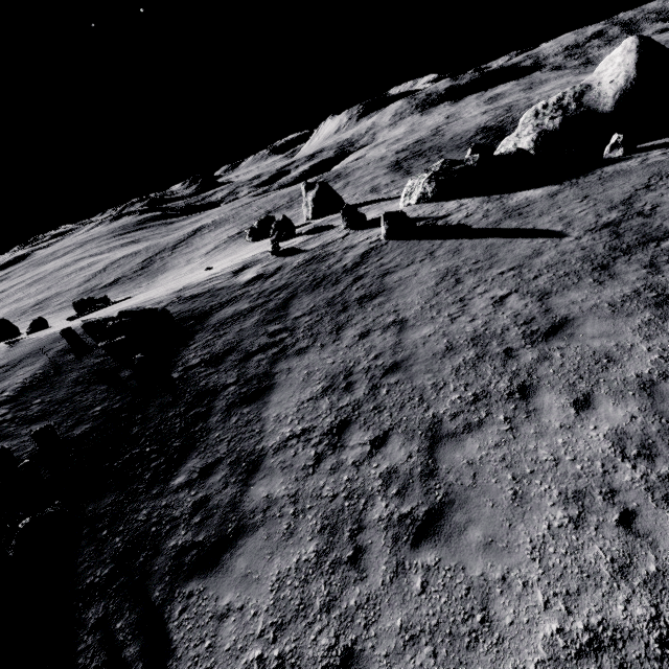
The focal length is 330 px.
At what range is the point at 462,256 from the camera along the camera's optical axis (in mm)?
13078

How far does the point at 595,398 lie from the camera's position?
21.9 feet

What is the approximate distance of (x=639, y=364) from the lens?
700 centimetres

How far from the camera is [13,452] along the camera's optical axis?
939cm

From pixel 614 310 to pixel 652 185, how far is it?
31.1 feet

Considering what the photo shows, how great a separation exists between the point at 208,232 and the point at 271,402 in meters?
65.7

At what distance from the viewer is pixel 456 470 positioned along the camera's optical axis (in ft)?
20.7

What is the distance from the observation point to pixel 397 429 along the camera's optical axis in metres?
7.44

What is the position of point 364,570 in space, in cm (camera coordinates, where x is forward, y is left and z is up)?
(541, -48, -382)

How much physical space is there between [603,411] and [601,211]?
1031 centimetres

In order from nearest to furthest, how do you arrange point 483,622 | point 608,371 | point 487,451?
point 483,622 → point 487,451 → point 608,371

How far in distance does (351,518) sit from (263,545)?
1714 mm

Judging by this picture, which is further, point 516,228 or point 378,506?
point 516,228

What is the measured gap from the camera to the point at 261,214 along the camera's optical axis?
64.0 meters

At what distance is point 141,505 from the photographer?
24.6ft

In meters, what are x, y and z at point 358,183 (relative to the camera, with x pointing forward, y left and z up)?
(58.91, -4.14, 26.60)

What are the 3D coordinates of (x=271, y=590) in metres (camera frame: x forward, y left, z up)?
(5.57, 1.05, -4.26)

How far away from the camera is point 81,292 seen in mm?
57656

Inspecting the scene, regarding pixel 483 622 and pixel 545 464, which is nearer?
pixel 483 622

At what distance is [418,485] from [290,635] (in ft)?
10.1

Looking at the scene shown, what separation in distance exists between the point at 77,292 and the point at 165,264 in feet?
56.2

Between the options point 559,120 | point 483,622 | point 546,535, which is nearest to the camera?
point 483,622

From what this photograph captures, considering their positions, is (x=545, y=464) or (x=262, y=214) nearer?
(x=545, y=464)
